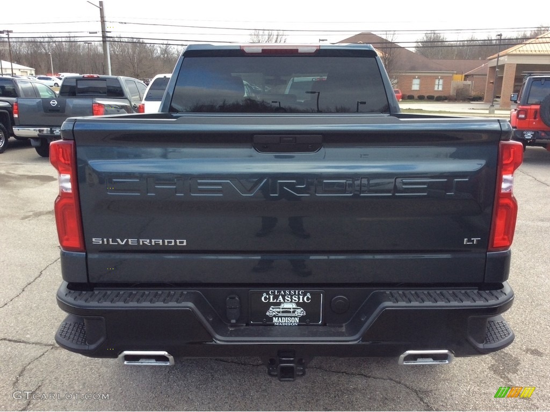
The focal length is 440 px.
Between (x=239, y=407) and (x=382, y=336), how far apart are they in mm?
1046

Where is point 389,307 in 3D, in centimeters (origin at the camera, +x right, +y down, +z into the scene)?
(55, 49, 214)

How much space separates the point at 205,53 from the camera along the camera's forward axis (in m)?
3.56

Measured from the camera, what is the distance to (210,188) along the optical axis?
6.82 feet

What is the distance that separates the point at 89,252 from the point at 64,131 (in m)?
0.60

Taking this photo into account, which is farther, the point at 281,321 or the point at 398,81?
the point at 398,81

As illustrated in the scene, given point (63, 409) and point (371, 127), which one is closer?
point (371, 127)

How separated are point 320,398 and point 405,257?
1.16m

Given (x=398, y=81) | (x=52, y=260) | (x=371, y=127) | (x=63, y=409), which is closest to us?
(x=371, y=127)

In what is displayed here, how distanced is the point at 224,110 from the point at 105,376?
216cm

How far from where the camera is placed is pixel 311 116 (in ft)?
8.43

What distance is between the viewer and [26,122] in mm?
10625

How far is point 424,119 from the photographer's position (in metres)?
2.14

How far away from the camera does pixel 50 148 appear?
7.11 feet

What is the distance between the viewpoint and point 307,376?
2979mm

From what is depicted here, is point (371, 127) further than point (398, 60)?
No

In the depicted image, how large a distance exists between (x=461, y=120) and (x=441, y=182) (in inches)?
12.7

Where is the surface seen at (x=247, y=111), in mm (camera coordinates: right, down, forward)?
(-228, -779, 3641)

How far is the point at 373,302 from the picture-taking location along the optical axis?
223cm

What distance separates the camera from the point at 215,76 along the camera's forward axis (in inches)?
140

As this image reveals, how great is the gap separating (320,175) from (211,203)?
537 mm

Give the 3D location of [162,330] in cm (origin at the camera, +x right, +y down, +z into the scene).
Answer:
(-56, 62, 219)

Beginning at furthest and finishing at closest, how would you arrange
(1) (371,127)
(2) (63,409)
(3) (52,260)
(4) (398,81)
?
1. (4) (398,81)
2. (3) (52,260)
3. (2) (63,409)
4. (1) (371,127)
